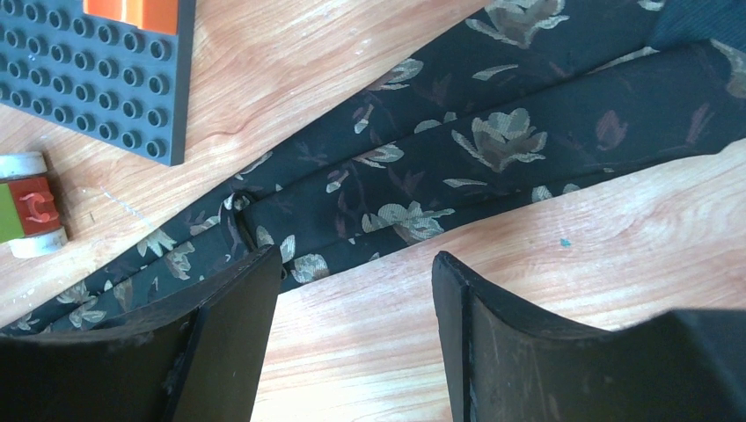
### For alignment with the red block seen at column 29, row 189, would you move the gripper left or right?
left

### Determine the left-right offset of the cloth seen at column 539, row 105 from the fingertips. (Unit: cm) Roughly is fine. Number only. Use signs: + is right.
+7

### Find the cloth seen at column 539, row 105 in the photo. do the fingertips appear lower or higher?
lower

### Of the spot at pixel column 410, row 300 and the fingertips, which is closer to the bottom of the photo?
the spot at pixel column 410, row 300

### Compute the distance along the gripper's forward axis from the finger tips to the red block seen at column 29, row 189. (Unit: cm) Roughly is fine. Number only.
7

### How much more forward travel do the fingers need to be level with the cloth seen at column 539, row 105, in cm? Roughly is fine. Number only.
3

